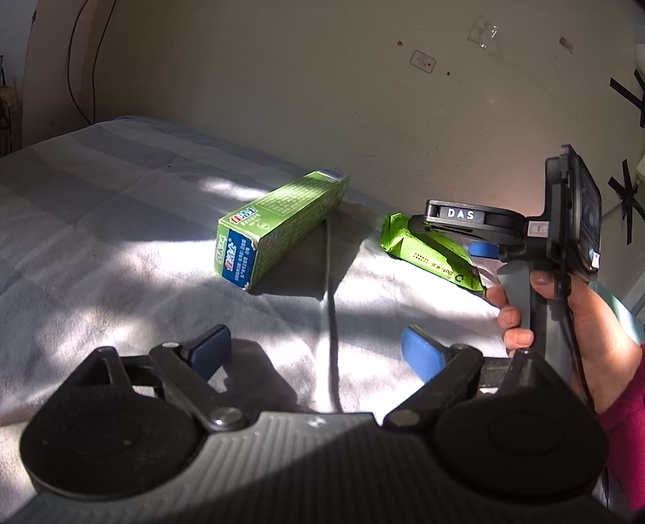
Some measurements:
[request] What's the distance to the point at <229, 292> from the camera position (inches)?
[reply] Maybe 7.4 in.
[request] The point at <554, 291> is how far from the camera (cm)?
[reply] Somewhere near 17.0 cm.
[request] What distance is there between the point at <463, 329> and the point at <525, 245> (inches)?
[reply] About 3.7 in, straight-line.
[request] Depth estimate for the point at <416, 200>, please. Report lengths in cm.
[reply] Looks like 44.6 cm.
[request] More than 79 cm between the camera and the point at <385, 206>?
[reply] no
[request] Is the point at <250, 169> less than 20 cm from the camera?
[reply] no
